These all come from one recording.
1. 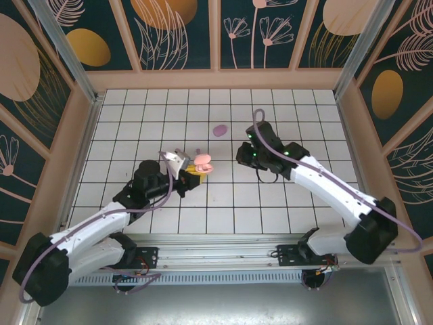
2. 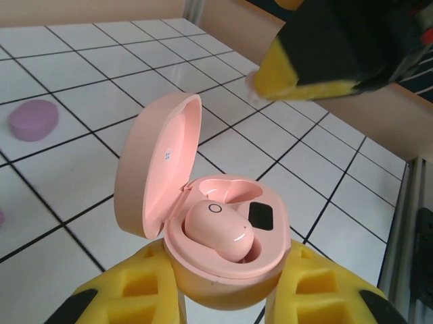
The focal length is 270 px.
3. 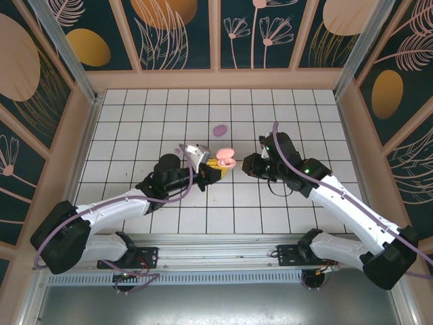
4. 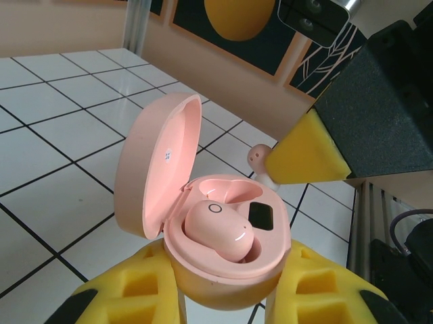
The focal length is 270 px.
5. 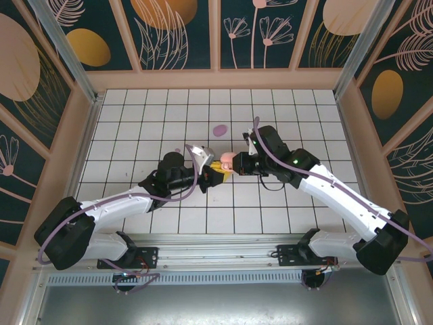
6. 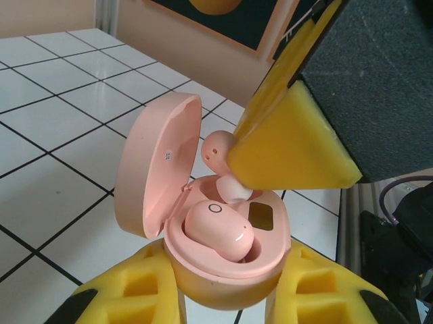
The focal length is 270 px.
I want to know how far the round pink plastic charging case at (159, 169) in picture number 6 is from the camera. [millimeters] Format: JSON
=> {"estimate_mm": 91}
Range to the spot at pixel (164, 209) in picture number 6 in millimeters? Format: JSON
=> {"estimate_mm": 91}
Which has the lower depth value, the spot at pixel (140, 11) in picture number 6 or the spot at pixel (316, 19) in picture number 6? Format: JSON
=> {"estimate": "spot at pixel (316, 19) in picture number 6"}
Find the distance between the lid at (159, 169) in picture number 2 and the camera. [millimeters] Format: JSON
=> {"estimate_mm": 90}
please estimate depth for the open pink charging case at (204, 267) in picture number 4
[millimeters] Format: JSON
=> {"estimate_mm": 69}
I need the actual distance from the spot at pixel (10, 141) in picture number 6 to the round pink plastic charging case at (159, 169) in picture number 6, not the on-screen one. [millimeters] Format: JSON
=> {"estimate_mm": 345}
